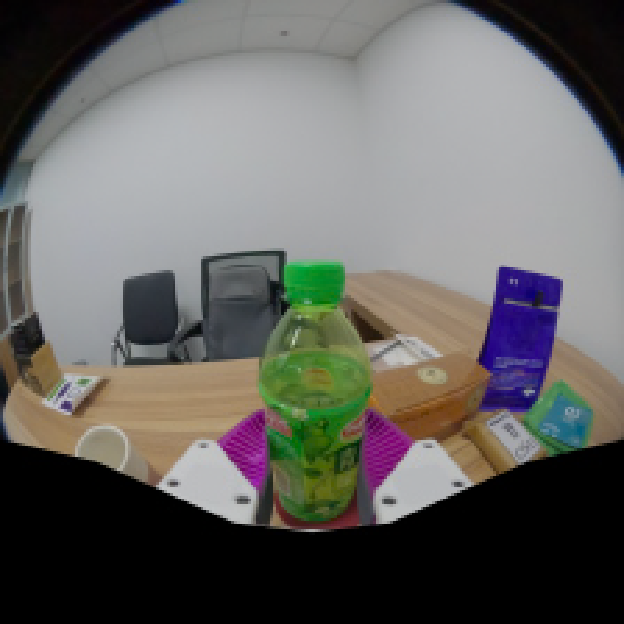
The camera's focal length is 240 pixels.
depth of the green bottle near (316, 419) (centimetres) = 8.6
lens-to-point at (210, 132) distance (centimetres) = 111.1
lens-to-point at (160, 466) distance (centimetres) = 18.5
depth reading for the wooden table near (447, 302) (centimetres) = 72.7
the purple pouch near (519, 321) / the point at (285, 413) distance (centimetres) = 30.1
